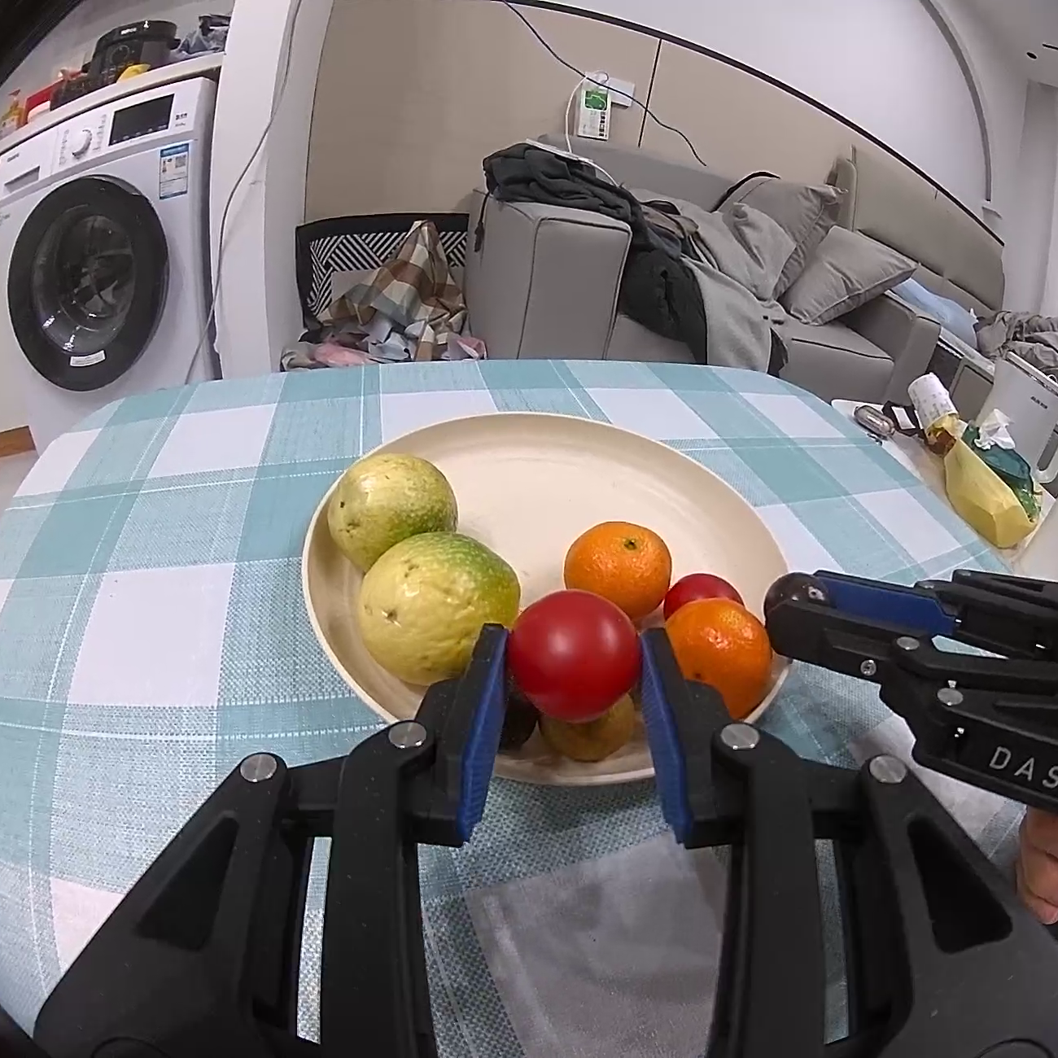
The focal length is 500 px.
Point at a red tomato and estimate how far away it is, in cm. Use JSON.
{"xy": [575, 648], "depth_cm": 10.6}
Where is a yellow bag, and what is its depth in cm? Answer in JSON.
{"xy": [982, 497], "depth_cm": 46.3}
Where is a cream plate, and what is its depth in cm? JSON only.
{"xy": [535, 483], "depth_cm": 25.0}
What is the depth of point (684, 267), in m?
0.929
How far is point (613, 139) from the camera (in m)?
1.244
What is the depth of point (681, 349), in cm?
97.7
